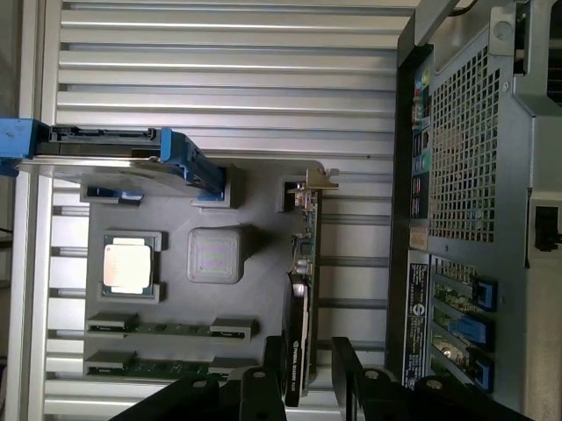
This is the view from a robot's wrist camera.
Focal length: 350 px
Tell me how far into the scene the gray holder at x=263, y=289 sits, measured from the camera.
Approximately 31.9 centimeters.
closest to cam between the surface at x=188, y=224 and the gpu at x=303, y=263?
The gpu at x=303, y=263.
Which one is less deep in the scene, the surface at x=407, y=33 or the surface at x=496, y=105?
The surface at x=496, y=105.
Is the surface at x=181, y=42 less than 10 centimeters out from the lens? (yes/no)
No.
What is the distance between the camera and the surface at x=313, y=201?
Approximately 24.2 centimeters.
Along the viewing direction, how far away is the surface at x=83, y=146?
Approximately 17.2 centimeters.
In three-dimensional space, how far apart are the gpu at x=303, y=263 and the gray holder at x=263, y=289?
Approximately 8.3 centimeters.
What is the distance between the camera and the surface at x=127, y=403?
Approximately 32.6 centimeters.
